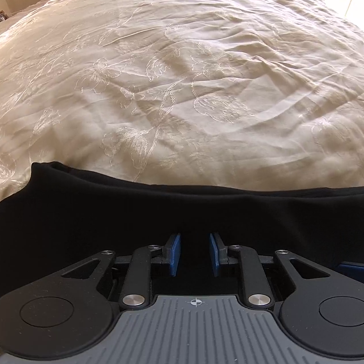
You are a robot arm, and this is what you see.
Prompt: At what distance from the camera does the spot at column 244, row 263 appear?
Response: Along the camera's viewing axis, the spot at column 244, row 263 is 8.3 centimetres out.

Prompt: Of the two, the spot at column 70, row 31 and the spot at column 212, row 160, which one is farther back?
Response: Seen from the camera, of the spot at column 70, row 31 and the spot at column 212, row 160 the further one is the spot at column 70, row 31.

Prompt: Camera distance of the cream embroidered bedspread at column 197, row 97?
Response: The camera is separated from the cream embroidered bedspread at column 197, row 97 by 22.1 centimetres.

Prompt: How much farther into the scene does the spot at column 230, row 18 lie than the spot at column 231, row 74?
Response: Depth-wise, the spot at column 230, row 18 exceeds the spot at column 231, row 74 by 7.6 centimetres.

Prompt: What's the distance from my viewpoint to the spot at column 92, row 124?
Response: The camera sees the spot at column 92, row 124 at a depth of 21.2 centimetres.

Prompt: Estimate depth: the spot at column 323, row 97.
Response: Seen from the camera, the spot at column 323, row 97 lies at a depth of 21.6 centimetres.

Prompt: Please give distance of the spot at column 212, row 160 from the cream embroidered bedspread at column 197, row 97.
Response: The real-world distance between the spot at column 212, row 160 and the cream embroidered bedspread at column 197, row 97 is approximately 8.3 centimetres.

